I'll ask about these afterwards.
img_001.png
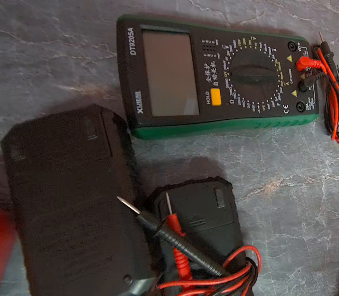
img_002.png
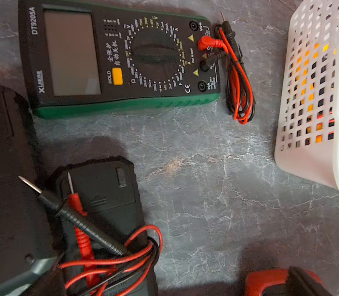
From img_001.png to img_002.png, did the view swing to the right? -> Yes
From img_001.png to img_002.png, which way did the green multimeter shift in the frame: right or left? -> Left
